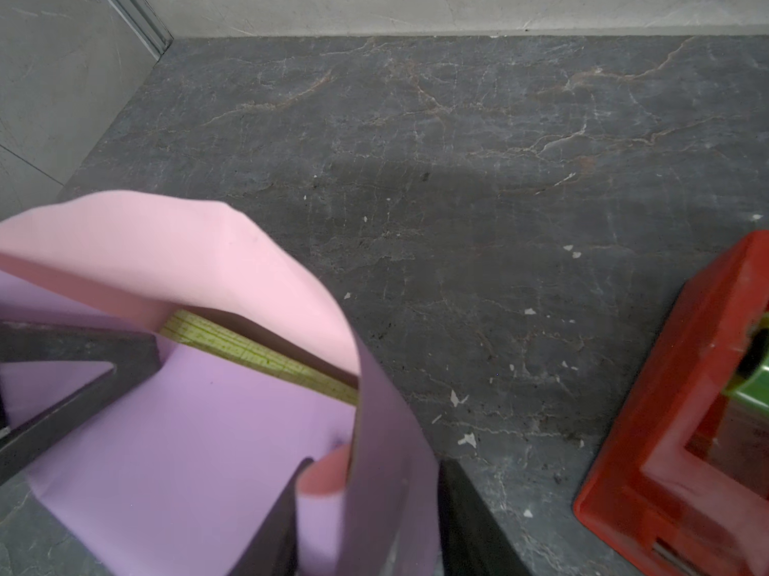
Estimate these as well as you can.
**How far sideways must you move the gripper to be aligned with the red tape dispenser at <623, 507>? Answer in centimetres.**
10.6 centimetres to the right.

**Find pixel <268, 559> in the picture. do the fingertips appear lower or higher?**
Higher.

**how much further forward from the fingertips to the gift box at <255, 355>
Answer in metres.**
Roughly 0.042 metres.

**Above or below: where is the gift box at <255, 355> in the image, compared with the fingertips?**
Above.

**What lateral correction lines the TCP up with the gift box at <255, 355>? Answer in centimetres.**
4.5 centimetres to the left.

